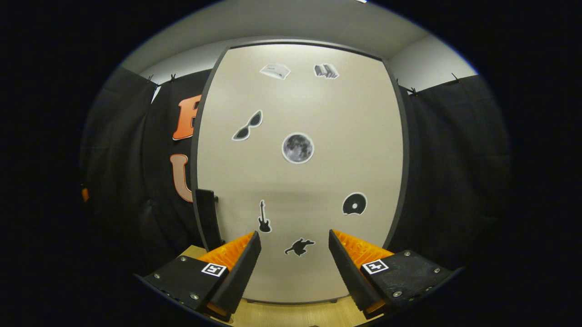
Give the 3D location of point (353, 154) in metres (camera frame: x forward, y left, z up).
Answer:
(0.210, -0.096, 0.021)

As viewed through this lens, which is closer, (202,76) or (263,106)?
(263,106)

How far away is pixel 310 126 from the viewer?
0.21 metres

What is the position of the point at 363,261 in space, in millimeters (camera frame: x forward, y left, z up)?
(73, -51, -77)

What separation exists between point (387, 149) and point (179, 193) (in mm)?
1125

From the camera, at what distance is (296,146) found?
20.5cm

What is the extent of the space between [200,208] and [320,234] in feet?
0.64

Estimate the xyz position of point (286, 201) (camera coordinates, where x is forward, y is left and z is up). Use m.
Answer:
(0.208, 0.009, -0.059)

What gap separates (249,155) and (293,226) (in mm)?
141

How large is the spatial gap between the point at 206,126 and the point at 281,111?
0.12 metres

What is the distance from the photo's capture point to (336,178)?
0.21 meters

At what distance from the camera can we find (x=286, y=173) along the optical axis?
0.676 feet

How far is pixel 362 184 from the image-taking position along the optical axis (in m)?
0.21

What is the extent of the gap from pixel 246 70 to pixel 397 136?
310 millimetres

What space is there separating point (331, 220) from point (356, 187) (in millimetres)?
73

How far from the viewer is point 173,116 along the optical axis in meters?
0.72

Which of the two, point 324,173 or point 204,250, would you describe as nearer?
point 324,173

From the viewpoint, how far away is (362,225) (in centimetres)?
21.7

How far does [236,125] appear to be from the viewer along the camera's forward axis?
20.0 centimetres

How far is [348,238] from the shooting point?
0.375ft
